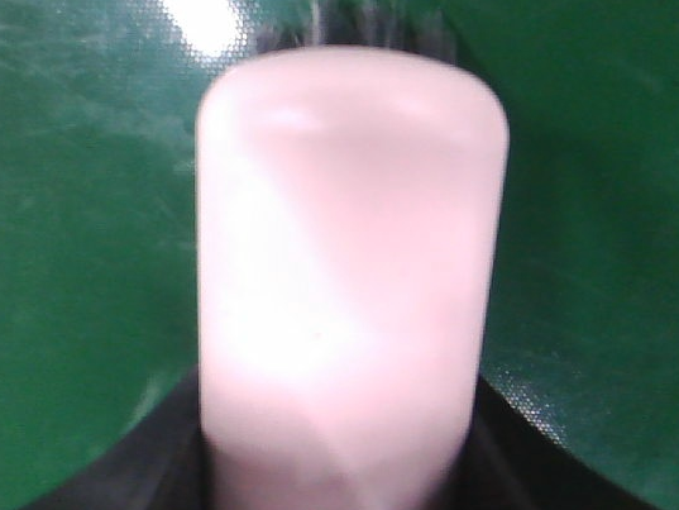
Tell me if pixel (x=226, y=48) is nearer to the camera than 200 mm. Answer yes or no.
Yes
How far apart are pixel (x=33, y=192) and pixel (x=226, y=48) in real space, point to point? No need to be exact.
Roughly 57 mm in a straight line.
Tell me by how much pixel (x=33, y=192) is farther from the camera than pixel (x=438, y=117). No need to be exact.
Looks like 65 mm.
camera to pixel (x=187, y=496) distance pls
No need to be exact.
96 mm or so.
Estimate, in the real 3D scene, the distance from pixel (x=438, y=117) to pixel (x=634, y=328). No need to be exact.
roughly 90 mm
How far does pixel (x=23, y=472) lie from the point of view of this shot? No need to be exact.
I'd estimate 173 mm.
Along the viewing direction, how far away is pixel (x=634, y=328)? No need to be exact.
About 141 mm.
